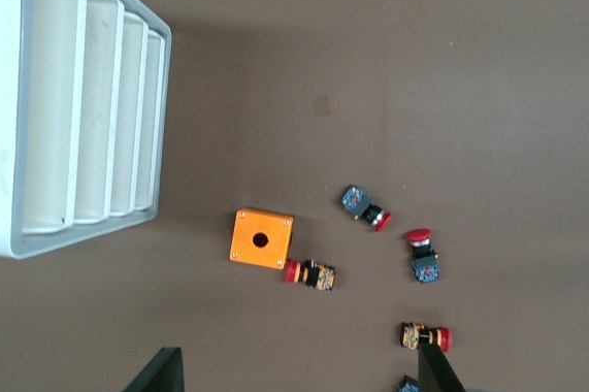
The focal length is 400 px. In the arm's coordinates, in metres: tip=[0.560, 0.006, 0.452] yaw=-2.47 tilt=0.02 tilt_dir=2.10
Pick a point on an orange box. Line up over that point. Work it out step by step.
Orange box: pixel (261, 232)
Spot straight below the gripper: (322, 212)
Error right in the picture ≈ -0.086 m
Error up in the picture ≈ -0.020 m
Picture right, in the arm's axes = (cos(yaw), sin(yaw)) = (cos(-2.47), sin(-2.47)) = (-0.783, -0.622)
Picture up, in the arm's axes = (-sin(yaw), cos(yaw)) = (0.622, -0.783)
Move = error right · picture right + error up · picture up = -0.086 · (-0.783, -0.622) + (-0.020) · (0.622, -0.783) = (0.055, 0.069) m
Target = tip + move = (0.560, 0.006) + (0.055, 0.069) = (0.615, 0.075) m
Length of the move = √(0.055² + 0.069²) = 0.088 m
Already lined up (within 0.02 m)? 0.088 ≥ 0.02, so no
